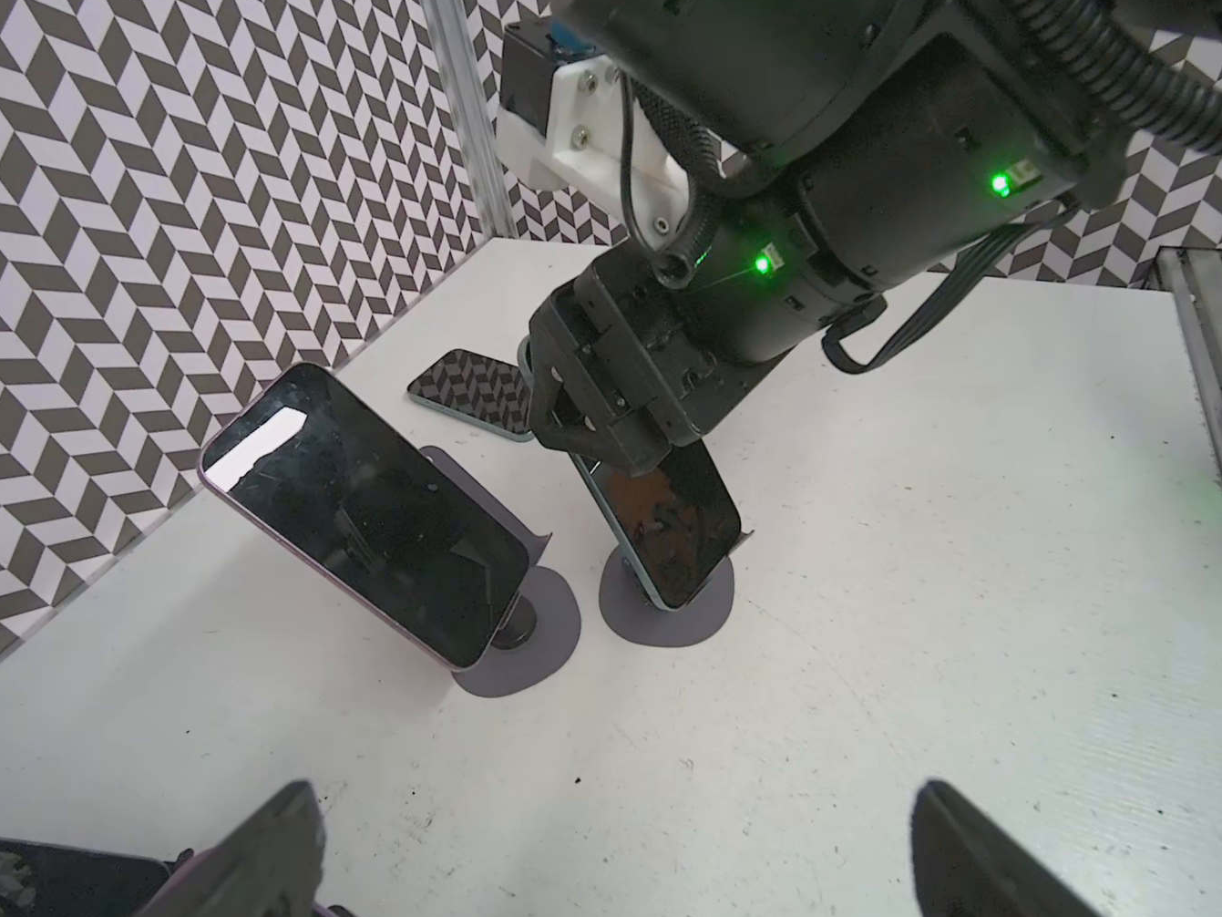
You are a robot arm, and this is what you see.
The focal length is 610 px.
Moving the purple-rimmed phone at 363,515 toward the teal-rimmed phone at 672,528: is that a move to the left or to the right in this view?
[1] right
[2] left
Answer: [1] right
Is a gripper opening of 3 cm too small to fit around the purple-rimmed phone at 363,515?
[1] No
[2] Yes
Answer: [2] Yes
